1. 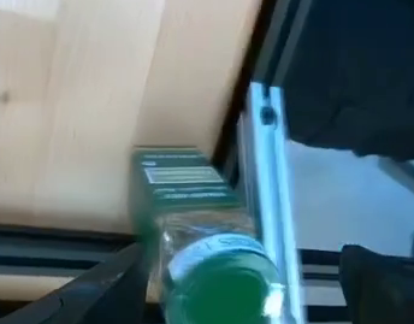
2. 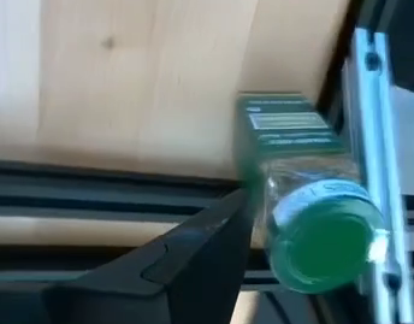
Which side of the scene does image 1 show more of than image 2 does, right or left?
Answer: right
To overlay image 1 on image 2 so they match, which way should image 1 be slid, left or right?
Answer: right
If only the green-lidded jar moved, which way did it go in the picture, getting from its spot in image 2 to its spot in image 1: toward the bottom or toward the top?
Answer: toward the bottom
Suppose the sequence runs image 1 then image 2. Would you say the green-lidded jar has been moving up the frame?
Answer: yes
